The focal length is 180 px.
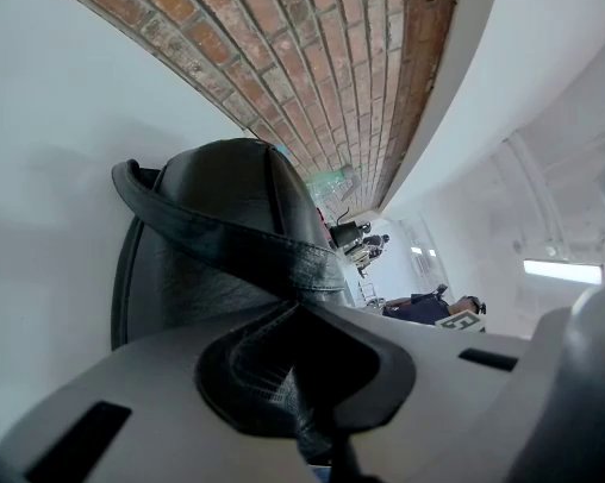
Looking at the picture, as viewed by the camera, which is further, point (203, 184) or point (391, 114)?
point (391, 114)

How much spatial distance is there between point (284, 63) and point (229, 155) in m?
0.372

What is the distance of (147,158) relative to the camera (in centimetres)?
15.9

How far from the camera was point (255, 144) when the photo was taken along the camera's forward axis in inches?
5.96

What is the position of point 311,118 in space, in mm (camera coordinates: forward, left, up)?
(519, -34, 413)

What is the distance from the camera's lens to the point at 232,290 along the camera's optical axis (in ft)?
0.362

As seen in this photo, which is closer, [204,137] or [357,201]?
[204,137]

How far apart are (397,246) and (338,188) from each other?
3.191 meters

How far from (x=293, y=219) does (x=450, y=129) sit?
3.171 ft

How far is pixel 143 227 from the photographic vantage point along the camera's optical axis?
11.7cm

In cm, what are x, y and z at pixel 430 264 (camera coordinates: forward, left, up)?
(318.7, -252.3, -51.8)

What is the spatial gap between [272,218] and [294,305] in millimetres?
63

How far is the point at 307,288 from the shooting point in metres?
0.120

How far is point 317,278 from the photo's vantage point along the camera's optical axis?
123mm

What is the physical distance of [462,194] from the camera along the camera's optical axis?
2303mm

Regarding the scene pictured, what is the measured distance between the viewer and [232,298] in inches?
4.30

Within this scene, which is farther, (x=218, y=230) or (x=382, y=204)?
(x=382, y=204)
